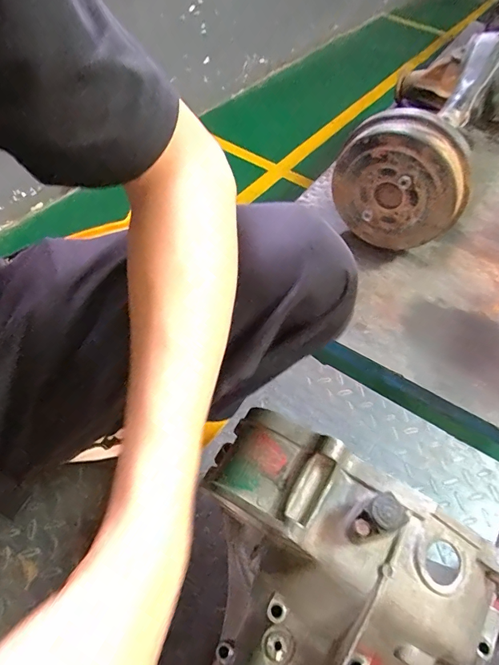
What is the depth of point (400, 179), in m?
0.725
